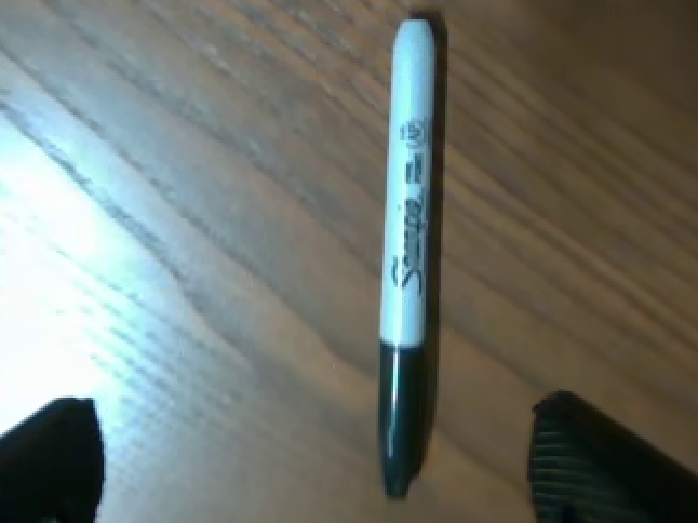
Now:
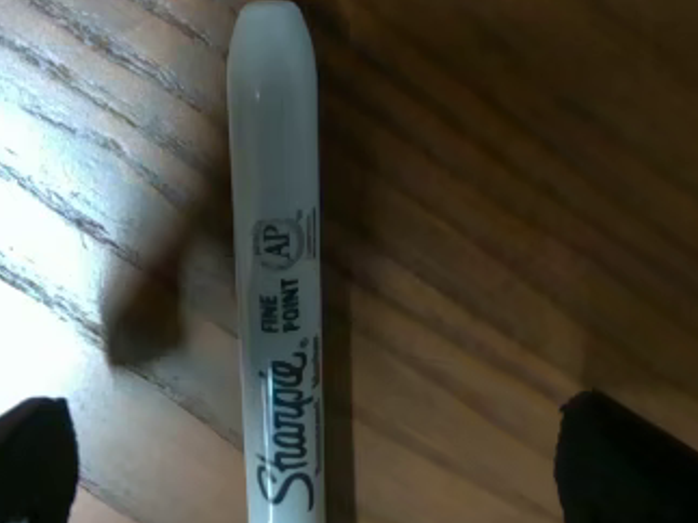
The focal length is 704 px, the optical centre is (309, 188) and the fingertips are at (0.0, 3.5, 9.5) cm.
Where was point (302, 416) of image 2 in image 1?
[419, 234]
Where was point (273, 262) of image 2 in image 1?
[411, 144]
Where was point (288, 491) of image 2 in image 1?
[409, 280]
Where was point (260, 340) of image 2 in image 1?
[401, 187]
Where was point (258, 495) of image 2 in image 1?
[391, 283]
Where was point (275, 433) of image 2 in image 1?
[404, 242]
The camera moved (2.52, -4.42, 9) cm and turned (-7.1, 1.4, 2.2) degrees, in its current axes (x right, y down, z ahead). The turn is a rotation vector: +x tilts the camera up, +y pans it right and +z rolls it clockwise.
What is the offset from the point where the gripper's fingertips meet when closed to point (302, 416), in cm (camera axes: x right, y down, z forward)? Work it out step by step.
Same point in image 1: (419, 234)
Lens distortion: small
Without the rotation = (419, 234) rotated by (7.1, -1.4, -2.2) degrees = (401, 143)
Parallax in y = 143 - 416 = -273 px
Pixels from centre = 143 - 188 = -45 px
Depth = (focal length × move down - pixels from centre × move ahead) / parallax = (704 × (-4.42) - (-45) × 9) / (-273) = (-3111.68 - (-405)) / (-273) = -2706.68 / (-273) = 9.9 cm
Right of the camera = (x - centre x) × depth / focal length = (302 - 309) × 9.9 / 704 = -0.1 cm
Down from the camera = (y - centre y) × depth / focal length = (416 - 188) × 9.9 / 704 = 3.2 cm
Offset = (right, down, depth) - fingertips = (-0.1, 3.2, 9.9) - (0.0, 3.5, 9.5) = (-0.1, -0.3, 0.4) cm
Between the fingers? yes
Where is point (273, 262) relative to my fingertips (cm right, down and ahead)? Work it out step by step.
Same point in image 1: (411, 144)
Lens distortion: small
Without the rotation = (411, 144) rotated by (7.1, -1.4, -2.2) degrees = (391, 52)
Parallax in y = 52 - 262 = -210 px
Pixels from centre = 52 - 188 = -136 px
Depth = (focal length × move down - pixels from centre × move ahead) / parallax = (704 × (-4.42) - (-136) × 9) / (-210) = (-3111.68 - (-1224)) / (-210) = -1887.68 / (-210) = 9.0 cm
Right of the camera = (x - centre x) × depth / focal length = (273 - 309) × 9.0 / 704 = -0.5 cm
Down from the camera = (y - centre y) × depth / focal length = (262 - 188) × 9.0 / 704 = 0.9 cm
Offset = (right, down, depth) - fingertips = (-0.5, 0.9, 9.0) - (0.0, 3.5, 9.5) = (-0.5, -2.6, -0.5) cm
Between the fingers? no
